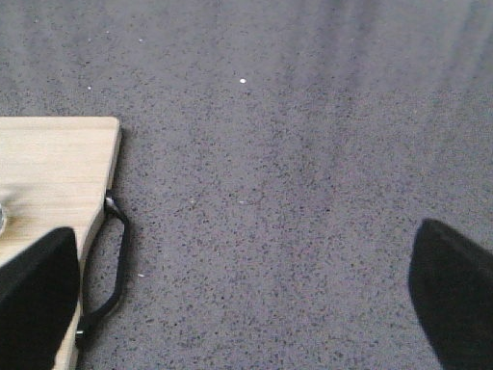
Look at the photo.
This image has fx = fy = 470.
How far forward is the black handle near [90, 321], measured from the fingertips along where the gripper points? Around 12.6 cm to go.
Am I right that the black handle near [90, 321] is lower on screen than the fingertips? Yes.
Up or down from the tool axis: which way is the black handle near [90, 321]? Move down.
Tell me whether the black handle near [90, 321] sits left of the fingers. yes
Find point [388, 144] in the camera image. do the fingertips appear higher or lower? In the camera image, the fingertips appear lower than point [388, 144].
